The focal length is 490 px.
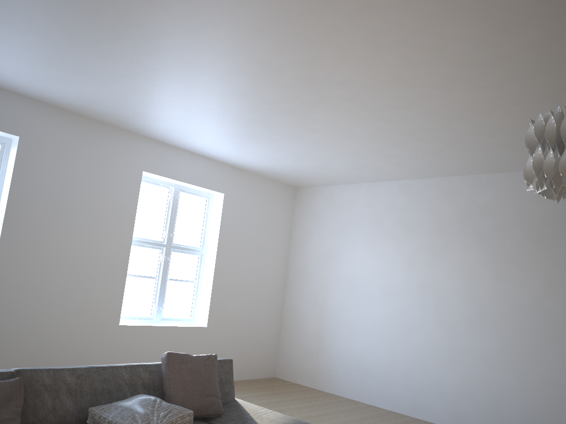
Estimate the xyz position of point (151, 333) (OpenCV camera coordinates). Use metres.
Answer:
(-1.49, 1.30, 5.57)

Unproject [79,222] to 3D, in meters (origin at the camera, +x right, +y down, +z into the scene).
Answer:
(-2.06, 0.03, 4.98)

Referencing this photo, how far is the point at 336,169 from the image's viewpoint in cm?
603

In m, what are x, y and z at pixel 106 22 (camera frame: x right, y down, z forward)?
(-1.09, -1.22, 3.04)

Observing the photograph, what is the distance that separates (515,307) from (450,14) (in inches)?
138

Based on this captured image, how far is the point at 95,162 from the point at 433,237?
386 centimetres

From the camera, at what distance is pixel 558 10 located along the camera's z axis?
2.42m

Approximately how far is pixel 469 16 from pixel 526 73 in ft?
2.56

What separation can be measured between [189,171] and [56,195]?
1.64 meters

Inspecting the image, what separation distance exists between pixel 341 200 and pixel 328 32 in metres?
4.05

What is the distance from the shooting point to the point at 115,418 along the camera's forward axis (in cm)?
245

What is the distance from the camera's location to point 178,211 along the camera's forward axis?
242 inches

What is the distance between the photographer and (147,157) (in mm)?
5553

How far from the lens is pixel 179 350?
5846 millimetres

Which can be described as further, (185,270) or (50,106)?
(185,270)

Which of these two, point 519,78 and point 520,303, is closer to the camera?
point 519,78

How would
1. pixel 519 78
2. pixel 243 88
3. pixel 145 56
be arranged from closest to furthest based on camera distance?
pixel 519 78, pixel 145 56, pixel 243 88

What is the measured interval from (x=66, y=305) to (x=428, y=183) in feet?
14.0

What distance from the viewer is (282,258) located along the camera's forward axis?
7162 millimetres

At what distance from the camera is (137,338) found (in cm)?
544

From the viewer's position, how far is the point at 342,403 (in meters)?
5.86

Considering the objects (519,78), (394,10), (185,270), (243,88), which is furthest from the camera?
(185,270)
